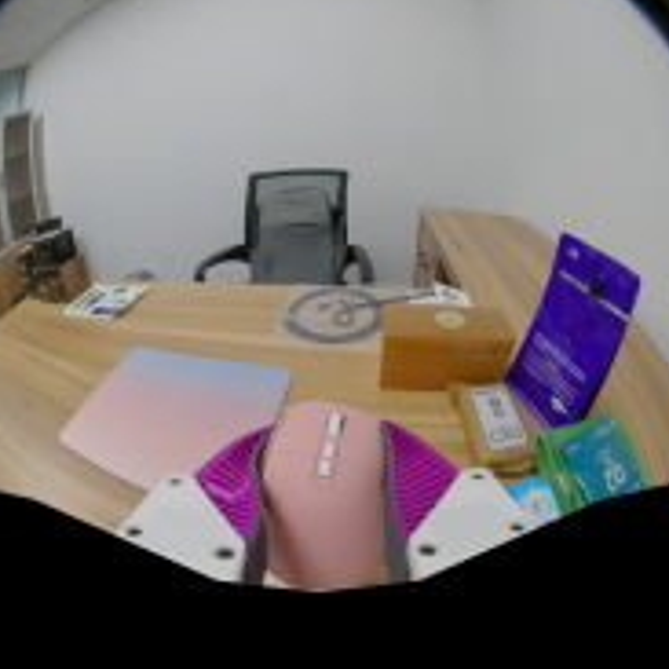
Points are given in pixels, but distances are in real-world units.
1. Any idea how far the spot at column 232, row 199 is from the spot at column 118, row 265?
107.2 centimetres.
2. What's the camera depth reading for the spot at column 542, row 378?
30.5 centimetres.
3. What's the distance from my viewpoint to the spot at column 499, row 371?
33.6 centimetres.
